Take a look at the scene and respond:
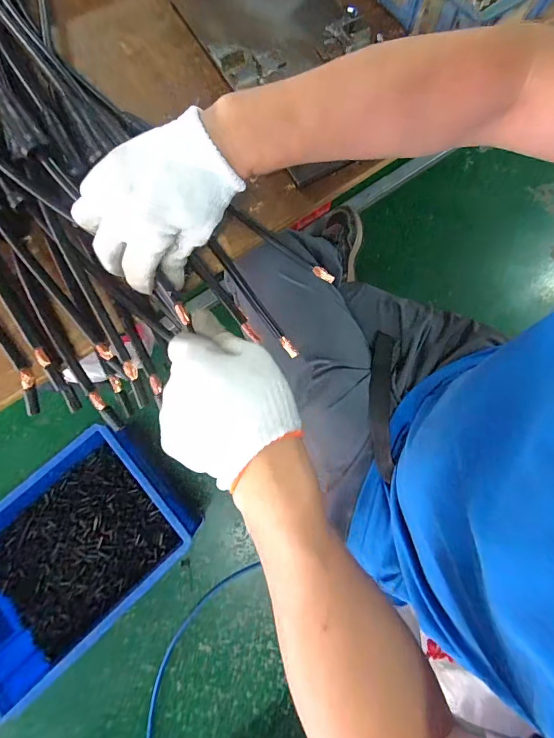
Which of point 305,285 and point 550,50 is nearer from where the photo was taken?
point 550,50

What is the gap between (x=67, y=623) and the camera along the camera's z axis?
1128 millimetres

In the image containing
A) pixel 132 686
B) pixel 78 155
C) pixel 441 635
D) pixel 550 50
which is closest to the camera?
pixel 550 50

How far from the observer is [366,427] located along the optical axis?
1.576 ft

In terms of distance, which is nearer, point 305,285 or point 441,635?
point 441,635

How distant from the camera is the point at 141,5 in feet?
1.404

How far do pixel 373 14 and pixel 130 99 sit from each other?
1.051 ft

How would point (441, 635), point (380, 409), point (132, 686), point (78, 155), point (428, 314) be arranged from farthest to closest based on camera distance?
point (132, 686), point (428, 314), point (380, 409), point (441, 635), point (78, 155)

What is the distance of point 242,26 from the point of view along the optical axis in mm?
399

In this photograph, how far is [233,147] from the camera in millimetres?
275

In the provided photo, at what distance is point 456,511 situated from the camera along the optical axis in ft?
1.084

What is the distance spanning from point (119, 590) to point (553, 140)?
121.7 cm

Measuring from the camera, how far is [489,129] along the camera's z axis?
0.268 metres

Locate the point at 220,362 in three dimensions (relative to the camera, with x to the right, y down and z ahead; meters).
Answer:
(-0.039, -0.010, 0.296)

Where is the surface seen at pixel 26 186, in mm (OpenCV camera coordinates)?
(-225, -171, 351)

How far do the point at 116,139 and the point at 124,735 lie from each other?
130.2 centimetres

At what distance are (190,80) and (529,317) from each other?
1250 millimetres

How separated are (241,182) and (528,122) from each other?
229 mm

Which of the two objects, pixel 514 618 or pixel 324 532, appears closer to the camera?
pixel 514 618

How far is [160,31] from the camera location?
1.383ft

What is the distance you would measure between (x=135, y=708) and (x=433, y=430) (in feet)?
3.667

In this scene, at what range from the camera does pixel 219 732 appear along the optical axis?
1.118 m

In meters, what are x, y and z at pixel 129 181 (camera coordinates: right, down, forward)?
(-0.106, -0.141, 0.275)
